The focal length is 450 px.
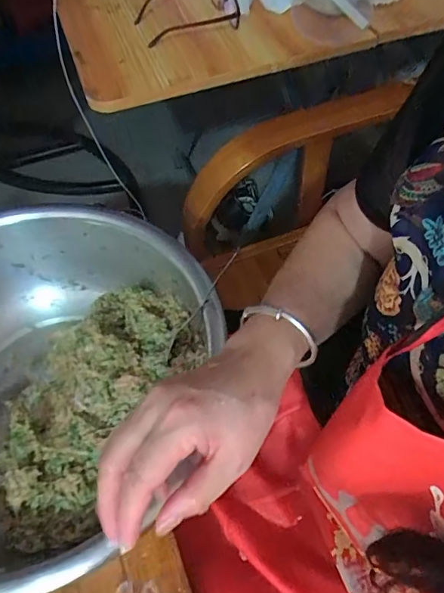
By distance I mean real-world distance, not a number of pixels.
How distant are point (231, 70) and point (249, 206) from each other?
622 millimetres

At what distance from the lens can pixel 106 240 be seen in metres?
0.56

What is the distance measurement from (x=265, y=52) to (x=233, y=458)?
57.2 centimetres

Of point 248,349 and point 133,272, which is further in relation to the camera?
point 133,272

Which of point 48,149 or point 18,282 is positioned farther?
point 48,149

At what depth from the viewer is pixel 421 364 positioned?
10.82 inches

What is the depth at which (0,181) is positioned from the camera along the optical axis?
163.1 cm

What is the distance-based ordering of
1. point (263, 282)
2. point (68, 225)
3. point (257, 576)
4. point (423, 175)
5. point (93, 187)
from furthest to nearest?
point (93, 187) > point (263, 282) > point (68, 225) > point (257, 576) > point (423, 175)

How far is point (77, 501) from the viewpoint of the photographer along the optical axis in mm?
398

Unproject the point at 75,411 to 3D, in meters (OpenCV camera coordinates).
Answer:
(-0.149, 0.116, 0.458)

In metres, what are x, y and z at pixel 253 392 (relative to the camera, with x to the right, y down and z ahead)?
(0.020, 0.061, 0.288)

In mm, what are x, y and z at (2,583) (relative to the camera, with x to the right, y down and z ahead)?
(-156, 204, 325)

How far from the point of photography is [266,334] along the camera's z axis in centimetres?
32.5

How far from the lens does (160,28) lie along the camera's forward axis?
29.79 inches

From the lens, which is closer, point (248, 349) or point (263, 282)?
point (248, 349)

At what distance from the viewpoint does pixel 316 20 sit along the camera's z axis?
660 millimetres

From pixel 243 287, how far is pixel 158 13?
1.541 feet

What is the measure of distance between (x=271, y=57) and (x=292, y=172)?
1.512ft

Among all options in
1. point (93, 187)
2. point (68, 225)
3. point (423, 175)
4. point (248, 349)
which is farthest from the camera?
point (93, 187)

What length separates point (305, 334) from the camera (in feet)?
1.12

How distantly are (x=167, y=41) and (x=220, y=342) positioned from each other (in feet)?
1.51

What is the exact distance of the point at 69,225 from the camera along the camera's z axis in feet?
1.79

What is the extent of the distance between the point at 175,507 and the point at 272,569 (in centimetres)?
25.3
